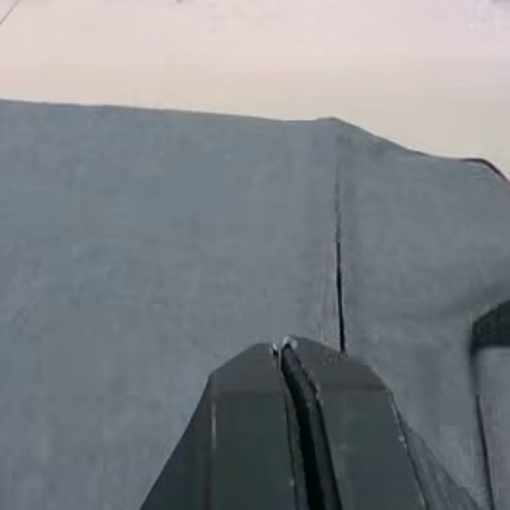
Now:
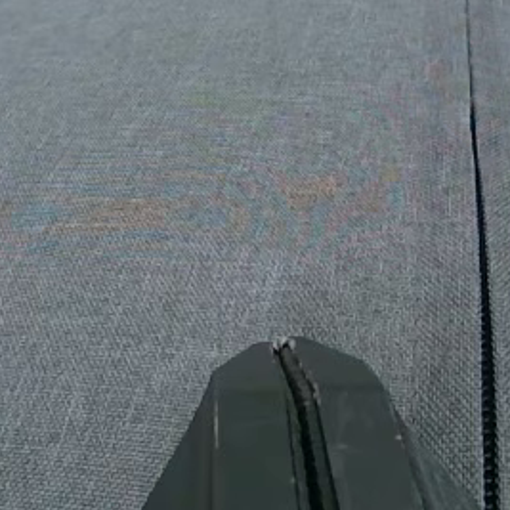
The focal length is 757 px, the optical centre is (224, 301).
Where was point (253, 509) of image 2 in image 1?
on the gripper
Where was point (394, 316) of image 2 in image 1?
hidden
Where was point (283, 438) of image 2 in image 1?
on the gripper
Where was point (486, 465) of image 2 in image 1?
out of view
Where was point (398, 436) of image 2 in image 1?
on the gripper
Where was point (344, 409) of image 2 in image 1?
on the gripper
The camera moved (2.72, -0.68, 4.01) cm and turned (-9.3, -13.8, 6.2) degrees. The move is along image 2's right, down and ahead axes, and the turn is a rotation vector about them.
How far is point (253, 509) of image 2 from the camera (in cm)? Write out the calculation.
Same point in image 1: it moves with the camera, so can't triangulate
Depth ≈ 6.3 cm
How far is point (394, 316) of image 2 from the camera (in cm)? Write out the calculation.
Same point in image 1: hidden, so can't triangulate
Depth ≈ 10.4 cm
